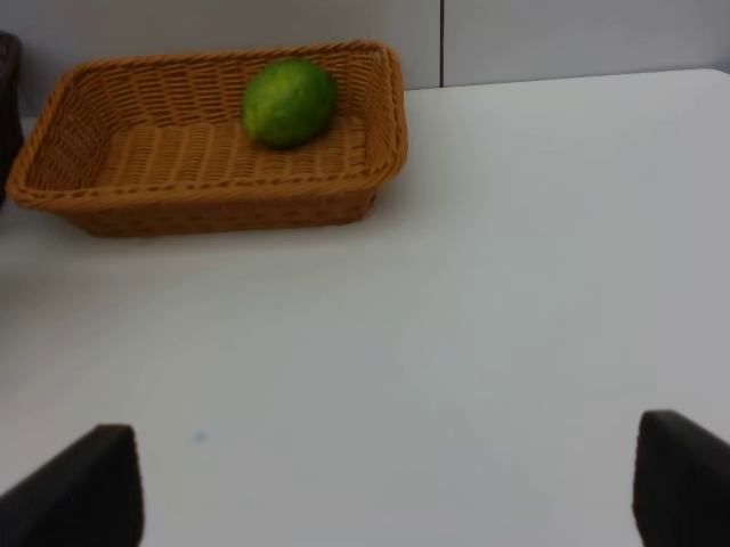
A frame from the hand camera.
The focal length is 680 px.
**Question:** What's the range from the camera to the surface at 363,256?
**Answer:** Depth: 0.527 meters.

**Question:** Looking at this photo, would you say the surface at 379,445 is nearer to the camera than the surface at 509,108?
**Answer:** Yep

**Question:** Tell me the distance between the camera and the surface at 491,258.
**Answer:** I'd say 0.516 meters.

**Question:** Tell me the distance from the viewpoint to the surface at 415,433.
**Answer:** I'd estimate 0.414 meters.

